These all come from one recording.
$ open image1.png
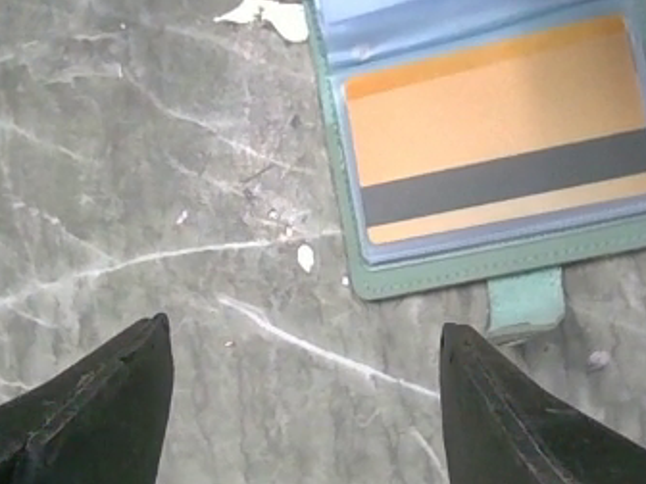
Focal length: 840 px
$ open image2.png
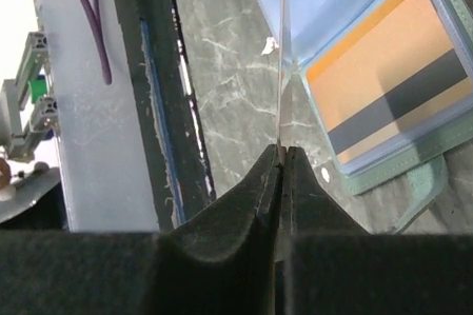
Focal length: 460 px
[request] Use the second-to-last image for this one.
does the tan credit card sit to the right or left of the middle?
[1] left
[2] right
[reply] [2]
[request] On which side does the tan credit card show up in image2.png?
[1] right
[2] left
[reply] [1]
